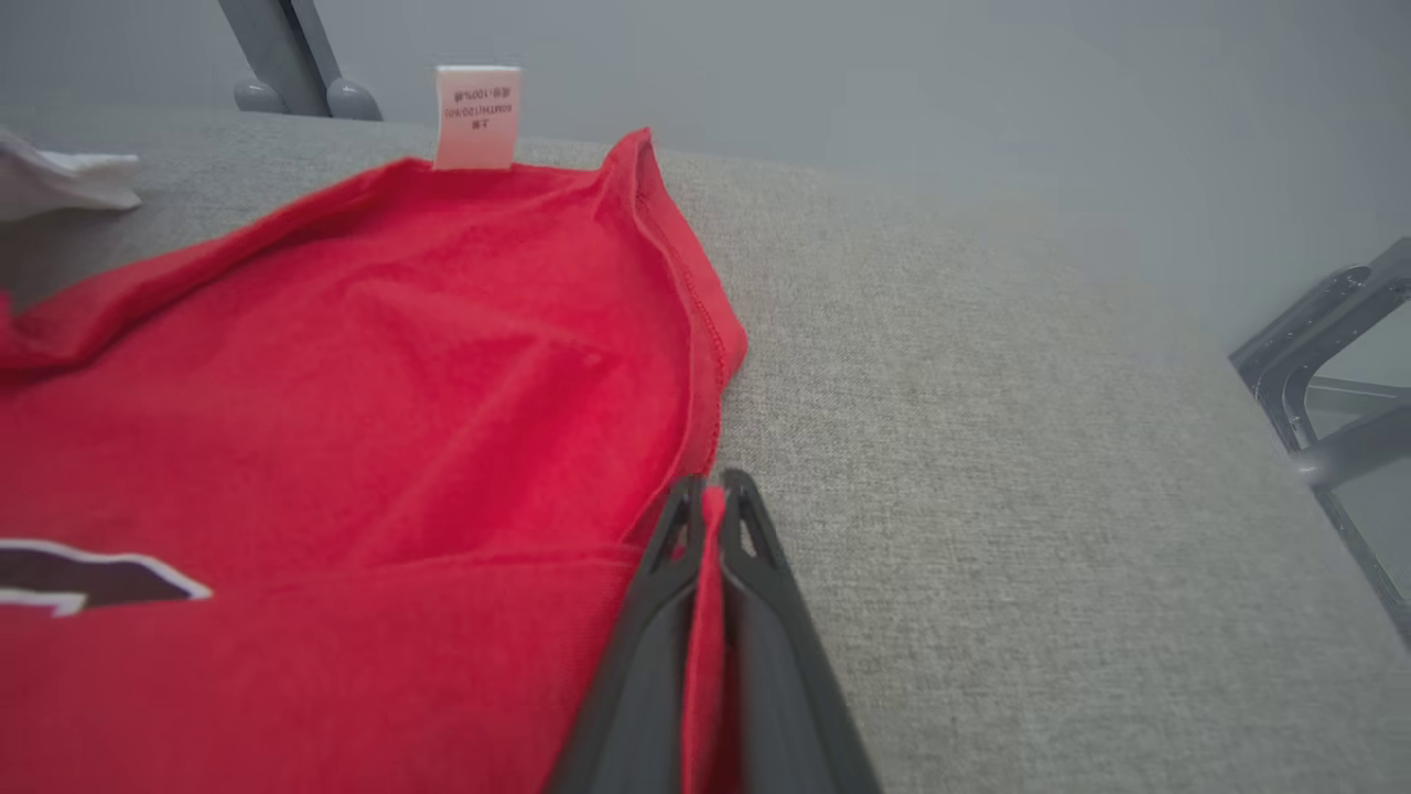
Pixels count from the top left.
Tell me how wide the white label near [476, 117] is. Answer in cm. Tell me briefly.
Measured across, the white label near [476, 117] comes to 2 cm.
